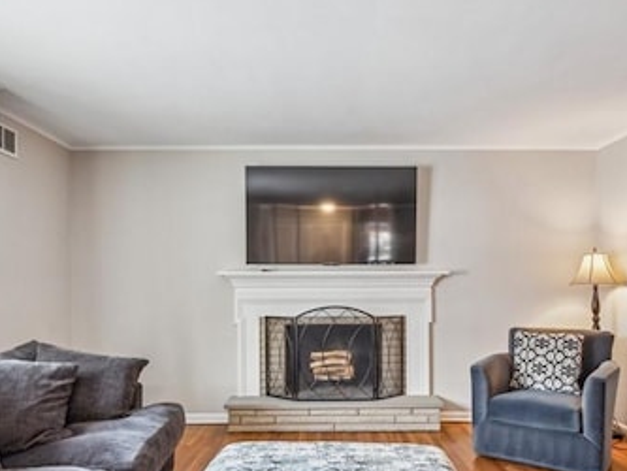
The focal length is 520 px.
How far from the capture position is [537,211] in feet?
14.4

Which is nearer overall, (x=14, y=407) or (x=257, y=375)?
(x=14, y=407)

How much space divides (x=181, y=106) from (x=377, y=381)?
263 centimetres

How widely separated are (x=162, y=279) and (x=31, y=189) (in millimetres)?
1180

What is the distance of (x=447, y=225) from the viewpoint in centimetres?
441

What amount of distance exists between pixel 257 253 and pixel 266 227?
0.23m

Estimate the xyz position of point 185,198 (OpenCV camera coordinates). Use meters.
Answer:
(-1.07, -0.29, 4.46)

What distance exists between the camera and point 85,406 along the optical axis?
8.81 feet

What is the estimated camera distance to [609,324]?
4.18 metres

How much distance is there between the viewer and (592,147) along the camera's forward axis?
443cm

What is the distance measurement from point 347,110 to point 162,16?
1.50m

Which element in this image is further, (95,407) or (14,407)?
(95,407)

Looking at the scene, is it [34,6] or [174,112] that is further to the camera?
[174,112]

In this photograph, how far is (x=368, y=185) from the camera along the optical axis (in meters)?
4.34

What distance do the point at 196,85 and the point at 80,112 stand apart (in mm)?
1005

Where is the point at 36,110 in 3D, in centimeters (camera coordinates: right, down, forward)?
(-181, -80, 356)

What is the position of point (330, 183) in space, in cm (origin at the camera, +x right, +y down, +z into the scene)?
(15, -41, 434)

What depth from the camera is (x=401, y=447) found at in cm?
243

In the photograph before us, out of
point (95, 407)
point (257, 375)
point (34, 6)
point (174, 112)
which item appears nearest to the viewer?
point (34, 6)

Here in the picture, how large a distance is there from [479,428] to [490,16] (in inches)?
97.4

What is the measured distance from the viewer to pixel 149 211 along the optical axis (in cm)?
446

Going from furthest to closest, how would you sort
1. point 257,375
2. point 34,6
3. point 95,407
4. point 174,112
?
point 257,375, point 174,112, point 95,407, point 34,6

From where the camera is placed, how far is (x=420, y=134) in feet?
13.4
